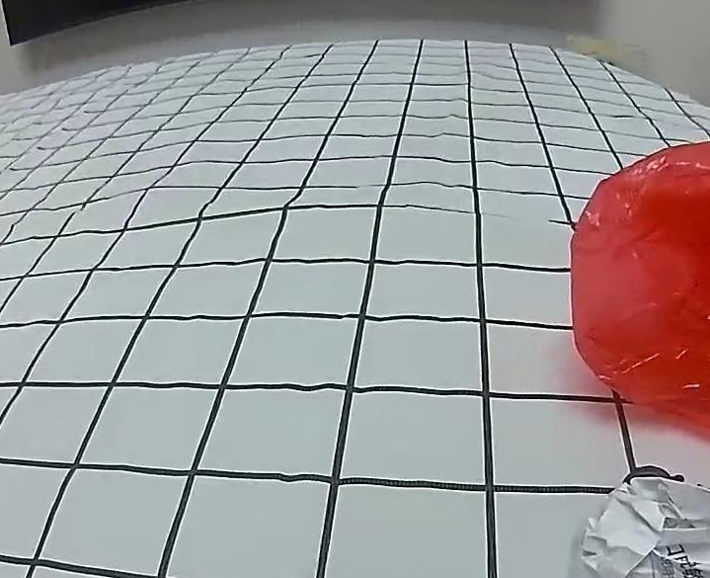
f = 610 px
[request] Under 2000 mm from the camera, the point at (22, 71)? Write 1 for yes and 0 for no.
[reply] 1
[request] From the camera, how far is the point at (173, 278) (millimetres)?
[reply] 271 mm
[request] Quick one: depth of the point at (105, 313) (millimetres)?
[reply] 255 mm
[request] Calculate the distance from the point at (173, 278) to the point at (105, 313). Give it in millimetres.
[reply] 35 mm
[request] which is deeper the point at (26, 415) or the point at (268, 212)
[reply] the point at (268, 212)
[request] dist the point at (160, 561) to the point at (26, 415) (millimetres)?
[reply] 95 mm
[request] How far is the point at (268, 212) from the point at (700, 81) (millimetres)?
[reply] 1371 mm
